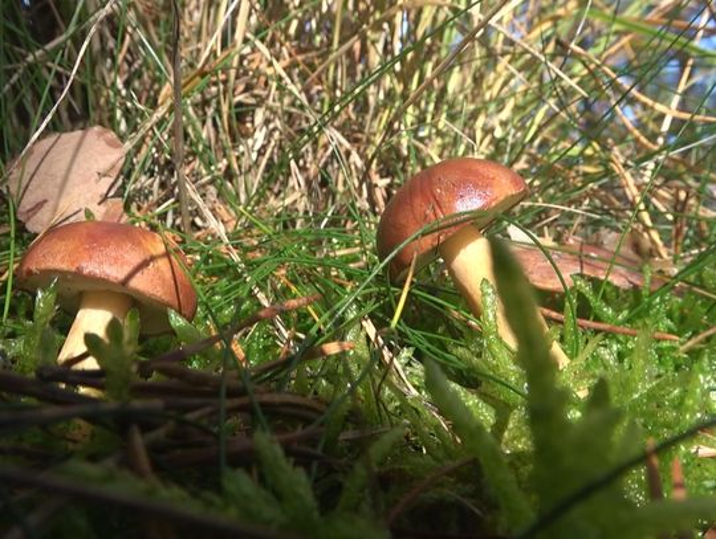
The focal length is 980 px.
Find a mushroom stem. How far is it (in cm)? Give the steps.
Location: (472, 274)
Edges: (448, 237), (560, 367)
Apparent span = sqrt((560 - 448)^2 + (367 - 237)^2) = 172 px
Physical span ≈ 5.3 cm
Distance from the camera = focal length * physical span / apparent span = 980 * 5.3 / 172 = 30.2 cm
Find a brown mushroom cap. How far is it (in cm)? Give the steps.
Location: (110, 269)
Edges: (28, 249), (194, 290)
Apparent span = sqrt((194 - 28)^2 + (290 - 249)^2) = 171 px
Physical span ≈ 4.6 cm
Distance from the camera = focal length * physical span / apparent span = 980 * 4.6 / 171 = 26.4 cm
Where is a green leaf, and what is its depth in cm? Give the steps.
Location: (480, 450)
Edges: (427, 360), (525, 523)
Apparent span = sqrt((525 - 427)^2 + (523 - 360)^2) = 190 px
Physical span ≈ 3.8 cm
Distance from the camera = focal length * physical span / apparent span = 980 * 3.8 / 190 = 19.6 cm
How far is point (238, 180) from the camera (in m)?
0.410
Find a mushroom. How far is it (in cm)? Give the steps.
Location: (455, 232)
Edges: (423, 171), (561, 364)
Apparent span = sqrt((561 - 423)^2 + (364 - 171)^2) = 237 px
Physical span ≈ 7.0 cm
Distance from the camera = focal length * physical span / apparent span = 980 * 7.0 / 237 = 28.9 cm
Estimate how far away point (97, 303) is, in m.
0.282
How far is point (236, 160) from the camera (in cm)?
41.8
